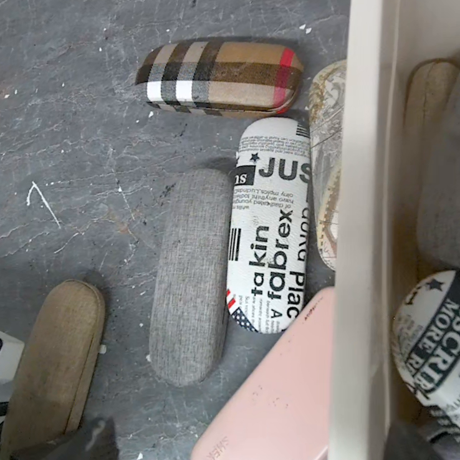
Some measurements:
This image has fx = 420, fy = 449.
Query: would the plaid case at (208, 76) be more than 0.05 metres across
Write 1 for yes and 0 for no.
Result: 1
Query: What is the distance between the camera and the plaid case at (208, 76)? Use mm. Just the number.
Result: 366
